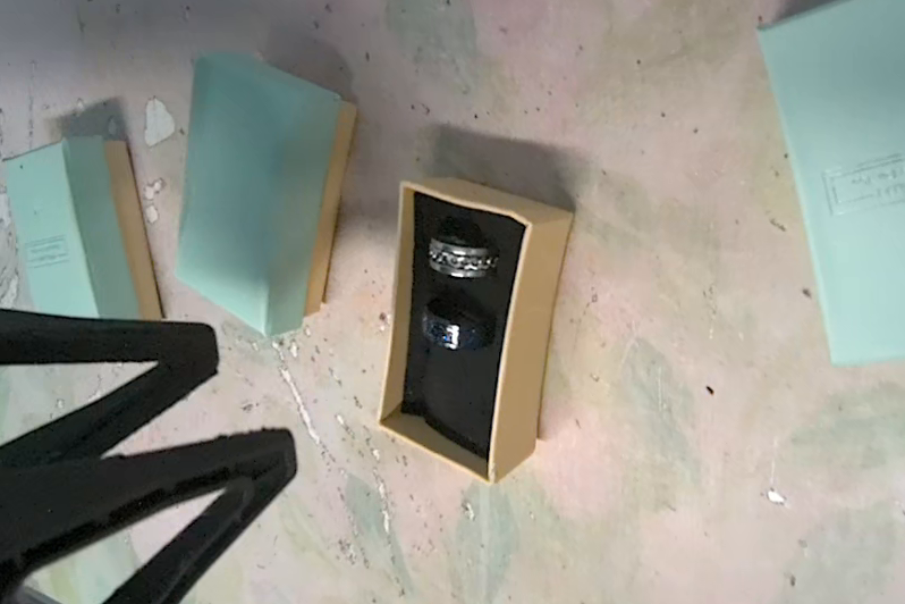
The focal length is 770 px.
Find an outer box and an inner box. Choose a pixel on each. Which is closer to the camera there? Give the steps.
Outer box: at (74, 232), depth ≈ 31.2 cm
Inner box: at (523, 342), depth ≈ 23.3 cm
Compare the depths: 23.3 < 31.2
Closer: inner box
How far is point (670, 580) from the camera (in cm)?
23.8
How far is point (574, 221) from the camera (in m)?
0.24
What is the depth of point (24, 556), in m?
0.14
